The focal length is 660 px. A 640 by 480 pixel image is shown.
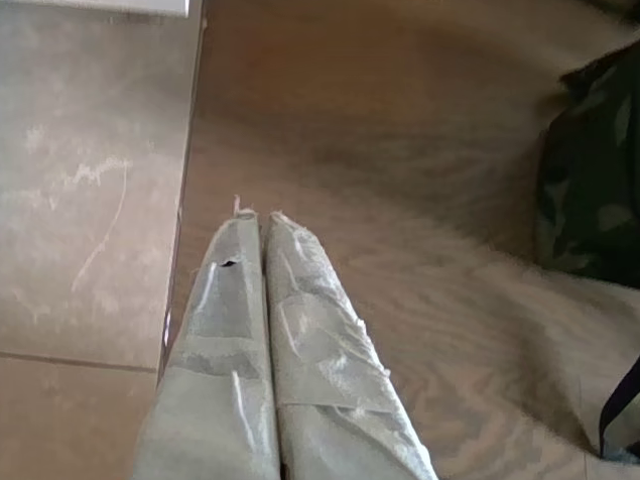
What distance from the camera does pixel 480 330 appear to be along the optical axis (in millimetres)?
745

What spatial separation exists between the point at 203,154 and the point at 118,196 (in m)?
0.111

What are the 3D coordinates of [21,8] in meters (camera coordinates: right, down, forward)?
(-0.375, -0.295, 0.773)

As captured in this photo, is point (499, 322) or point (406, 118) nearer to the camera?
point (499, 322)

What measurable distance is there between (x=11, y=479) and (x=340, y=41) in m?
0.636

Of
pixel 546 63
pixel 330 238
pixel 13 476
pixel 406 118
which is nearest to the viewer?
pixel 13 476

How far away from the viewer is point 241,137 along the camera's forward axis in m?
0.769

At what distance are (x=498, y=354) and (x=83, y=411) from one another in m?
0.449

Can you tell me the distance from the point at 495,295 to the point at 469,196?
121 mm

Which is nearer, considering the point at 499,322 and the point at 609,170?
the point at 609,170

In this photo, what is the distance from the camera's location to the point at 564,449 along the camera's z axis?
2.363 ft

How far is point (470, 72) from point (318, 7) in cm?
20.5

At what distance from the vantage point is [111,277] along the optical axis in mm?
682

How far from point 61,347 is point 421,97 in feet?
1.706

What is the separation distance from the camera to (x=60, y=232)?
68.8cm

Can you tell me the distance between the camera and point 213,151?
75.6 cm

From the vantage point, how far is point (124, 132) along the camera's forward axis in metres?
0.743

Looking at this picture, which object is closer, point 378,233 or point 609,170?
point 609,170

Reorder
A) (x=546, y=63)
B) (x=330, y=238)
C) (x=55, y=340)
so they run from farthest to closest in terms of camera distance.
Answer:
(x=546, y=63) > (x=330, y=238) > (x=55, y=340)

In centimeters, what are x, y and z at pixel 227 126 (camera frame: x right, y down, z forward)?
(-11.1, -13.6, 77.0)

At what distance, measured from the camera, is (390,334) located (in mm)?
724

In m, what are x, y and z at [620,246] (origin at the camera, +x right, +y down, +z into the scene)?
(0.286, 0.008, 0.687)

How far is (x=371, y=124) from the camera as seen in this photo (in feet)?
2.644
